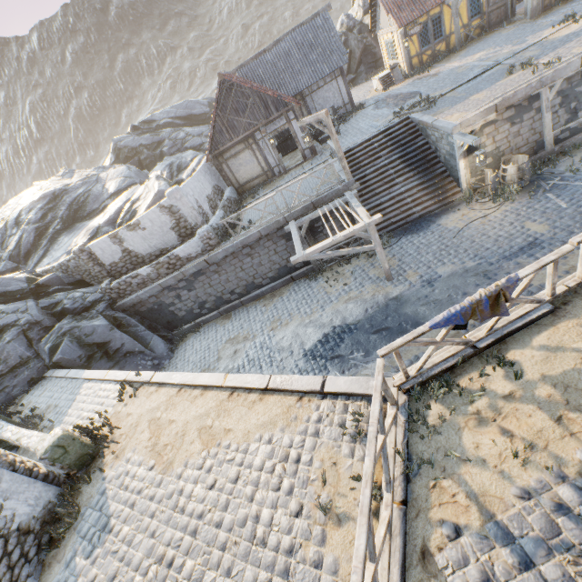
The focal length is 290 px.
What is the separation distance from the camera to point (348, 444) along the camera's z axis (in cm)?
517

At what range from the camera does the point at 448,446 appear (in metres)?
4.48

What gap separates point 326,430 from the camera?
553 centimetres

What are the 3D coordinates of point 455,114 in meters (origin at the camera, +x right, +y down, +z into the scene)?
(7.28, -7.85, 12.91)

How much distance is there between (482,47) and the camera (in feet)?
58.1

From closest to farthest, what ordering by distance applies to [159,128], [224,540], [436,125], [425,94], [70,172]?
[224,540] < [436,125] < [425,94] < [70,172] < [159,128]

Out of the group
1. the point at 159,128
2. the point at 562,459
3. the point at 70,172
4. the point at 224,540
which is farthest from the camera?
the point at 159,128

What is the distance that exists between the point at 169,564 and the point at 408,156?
1728cm

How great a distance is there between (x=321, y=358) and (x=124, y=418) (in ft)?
21.9

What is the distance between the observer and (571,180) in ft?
37.5

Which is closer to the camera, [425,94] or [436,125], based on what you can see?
[436,125]

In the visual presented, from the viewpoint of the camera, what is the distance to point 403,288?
38.0ft

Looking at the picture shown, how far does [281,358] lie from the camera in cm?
1198

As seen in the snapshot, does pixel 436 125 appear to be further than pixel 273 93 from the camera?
No

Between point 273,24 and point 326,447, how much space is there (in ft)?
297

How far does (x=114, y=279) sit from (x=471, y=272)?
55.6 ft

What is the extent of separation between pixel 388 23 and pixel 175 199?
64.2 feet

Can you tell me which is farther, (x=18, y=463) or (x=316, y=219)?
(x=316, y=219)

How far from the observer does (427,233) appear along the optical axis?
43.3 ft

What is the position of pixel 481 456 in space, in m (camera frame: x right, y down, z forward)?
(2.75, 2.40, 4.20)

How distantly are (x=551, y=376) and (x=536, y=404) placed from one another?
543mm

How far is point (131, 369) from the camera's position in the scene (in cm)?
1460

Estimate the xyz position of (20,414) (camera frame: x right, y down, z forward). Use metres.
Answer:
(-11.08, 5.05, 11.92)
